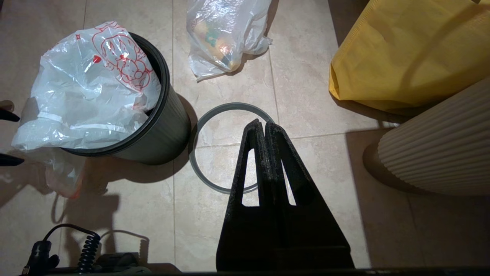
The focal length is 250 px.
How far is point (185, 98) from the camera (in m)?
0.721
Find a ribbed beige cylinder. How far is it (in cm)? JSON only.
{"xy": [434, 150], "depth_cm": 40.6}
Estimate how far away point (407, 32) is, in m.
0.451
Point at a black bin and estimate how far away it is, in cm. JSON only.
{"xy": [155, 144], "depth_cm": 51.6}
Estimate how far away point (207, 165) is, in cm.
67.1
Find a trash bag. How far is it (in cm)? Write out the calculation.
Location: (227, 22)
Opposite edges: (190, 40), (268, 38)
Apparent span = sqrt((268 - 190)^2 + (40 - 38)^2) = 78 px
Real span ≈ 22.5 cm
Distance = focal length * real span / apparent span = 250 * 22.5 / 78 = 72.1 cm
